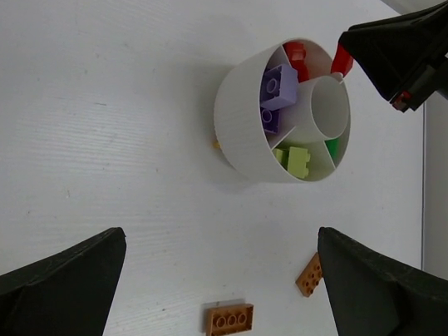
The camera is separated from the green lego at x=298, y=155 by 345 mm.
The purple brick at x=280, y=80 has a width of 36 mm.
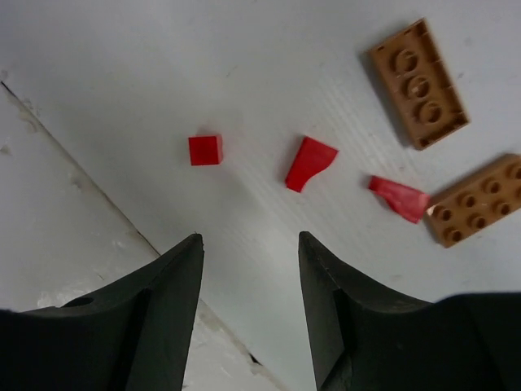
The camera is separated from the orange-brown lego at x=408, y=60 by 176 mm.
The orange-brown lego at x=408, y=60 has a width of 33 mm.
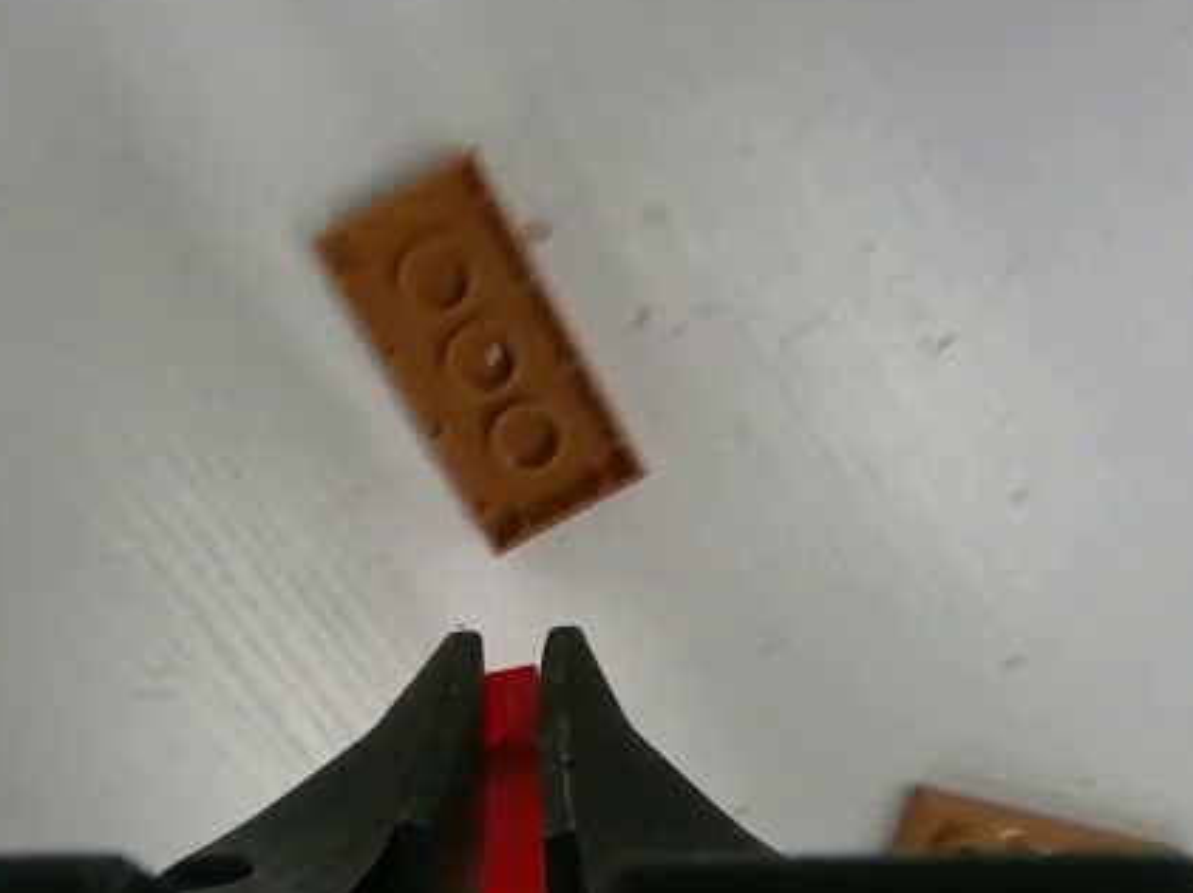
The camera is separated from the orange-brown lego at x=454, y=310 by 191 mm.
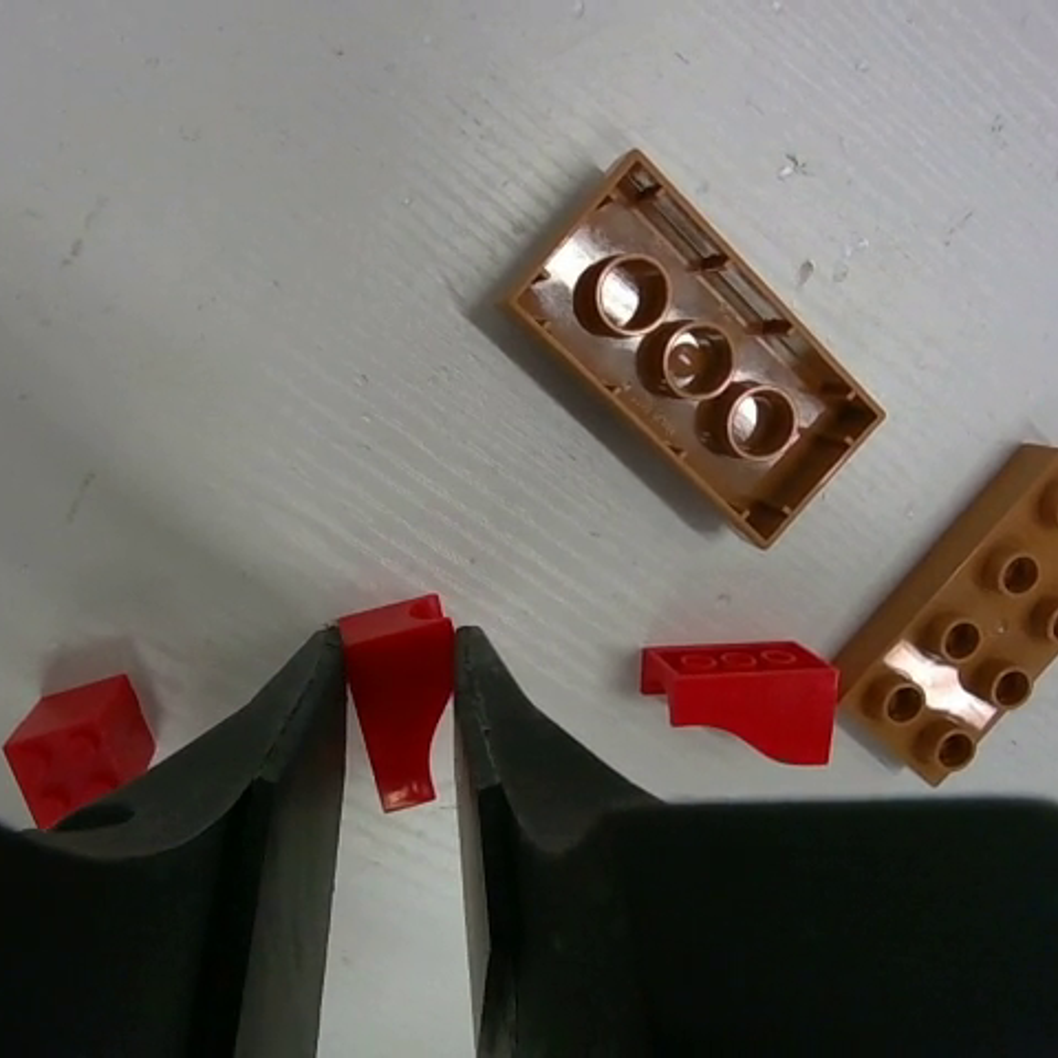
The camera is separated from the orange-brown lego at x=640, y=298 by 144 mm.
